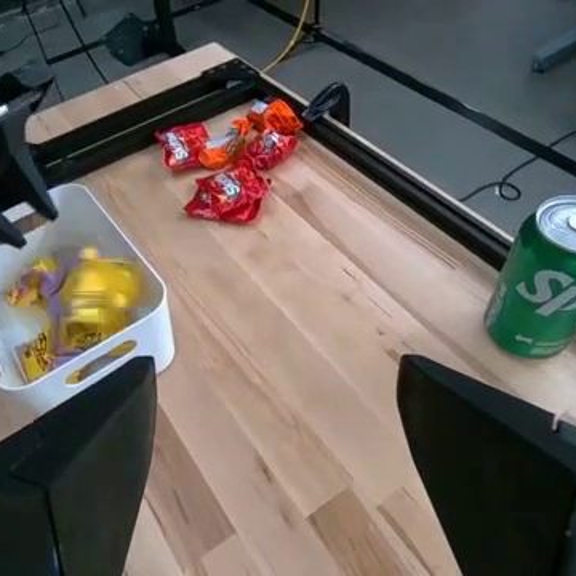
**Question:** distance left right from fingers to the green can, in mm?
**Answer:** right 201 mm

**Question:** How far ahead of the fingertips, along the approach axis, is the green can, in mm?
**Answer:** around 219 mm

